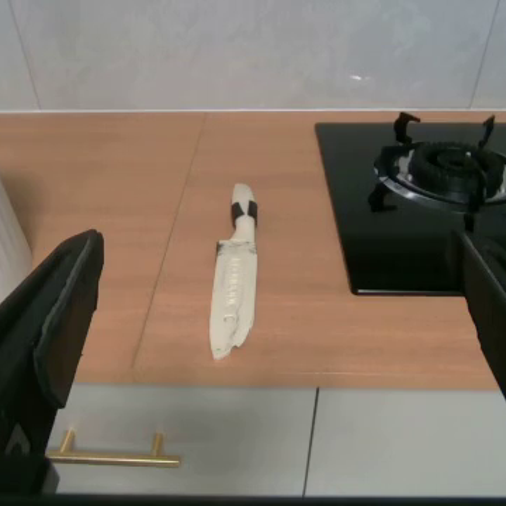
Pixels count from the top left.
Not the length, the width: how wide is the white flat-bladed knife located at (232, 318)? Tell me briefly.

Maybe 0.038 m.

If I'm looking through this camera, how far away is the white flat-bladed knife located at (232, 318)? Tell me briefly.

The depth is 0.390 m.

